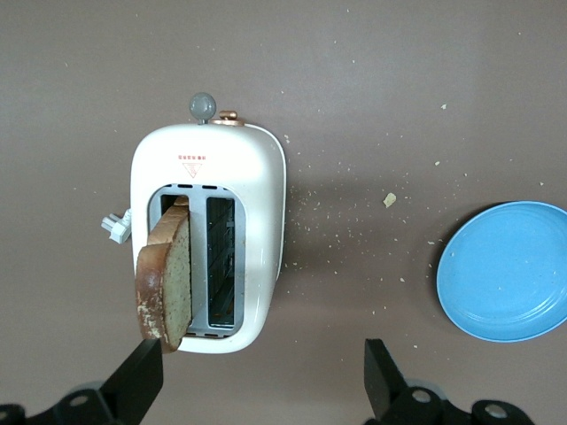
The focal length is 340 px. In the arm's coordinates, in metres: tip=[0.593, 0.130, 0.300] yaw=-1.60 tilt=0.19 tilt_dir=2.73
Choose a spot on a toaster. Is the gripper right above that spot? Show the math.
Toaster: pixel (256, 177)
Where the gripper would land: (294, 202)
Error right in the image ≈ -0.025 m
Error up in the image ≈ 0.058 m
Image right, in the arm's axes = (cos(yaw), sin(yaw)) = (cos(-1.60), sin(-1.60)) = (-0.029, -1.000)
Image up, in the arm's axes = (-sin(yaw), cos(yaw)) = (1.000, -0.029)
Move = error right × image right + error up × image up = -0.025 × (-0.029, -1.000) + 0.058 × (1.000, -0.029) = (0.059, 0.023) m
Goal = tip + move = (0.593, 0.130) + (0.059, 0.023) = (0.652, 0.153) m
Distance to move = √(0.059² + 0.023²) = 0.063 m
Lined up (within 0.02 m)? 0.063 ≥ 0.02, so no
